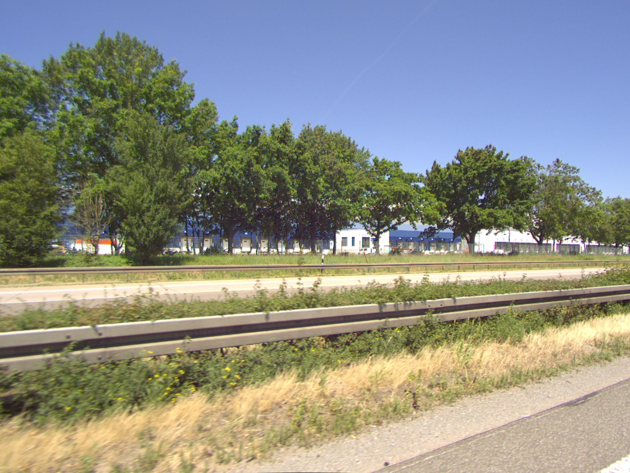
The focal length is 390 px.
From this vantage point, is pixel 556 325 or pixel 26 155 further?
pixel 26 155

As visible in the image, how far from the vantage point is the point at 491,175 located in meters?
55.7

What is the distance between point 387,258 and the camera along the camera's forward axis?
34.8 m

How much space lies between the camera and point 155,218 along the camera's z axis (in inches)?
908

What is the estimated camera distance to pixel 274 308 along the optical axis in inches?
153

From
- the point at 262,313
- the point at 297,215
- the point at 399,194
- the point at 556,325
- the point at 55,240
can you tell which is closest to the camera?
the point at 262,313

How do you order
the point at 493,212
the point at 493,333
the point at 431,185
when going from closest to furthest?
the point at 493,333
the point at 493,212
the point at 431,185

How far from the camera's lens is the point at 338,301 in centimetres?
437

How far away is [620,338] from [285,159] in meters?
33.2

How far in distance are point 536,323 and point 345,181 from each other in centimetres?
3560

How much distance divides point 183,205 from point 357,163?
27358 mm

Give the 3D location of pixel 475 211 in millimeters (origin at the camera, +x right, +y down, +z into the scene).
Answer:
(23147, -3512, 56577)

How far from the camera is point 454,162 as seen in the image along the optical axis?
59.5 metres

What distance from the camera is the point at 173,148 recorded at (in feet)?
80.6

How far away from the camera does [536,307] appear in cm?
654

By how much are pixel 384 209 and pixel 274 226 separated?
545 inches

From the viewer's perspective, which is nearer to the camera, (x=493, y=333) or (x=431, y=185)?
(x=493, y=333)

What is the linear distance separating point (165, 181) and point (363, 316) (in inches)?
861

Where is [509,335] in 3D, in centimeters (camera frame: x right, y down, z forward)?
(279, 136, 561)

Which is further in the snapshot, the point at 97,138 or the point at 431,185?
the point at 431,185

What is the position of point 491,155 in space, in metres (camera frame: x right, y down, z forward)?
(25.31, -11.11, 56.20)

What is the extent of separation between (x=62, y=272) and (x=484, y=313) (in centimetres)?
934

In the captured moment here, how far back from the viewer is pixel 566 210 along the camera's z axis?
70.4 m
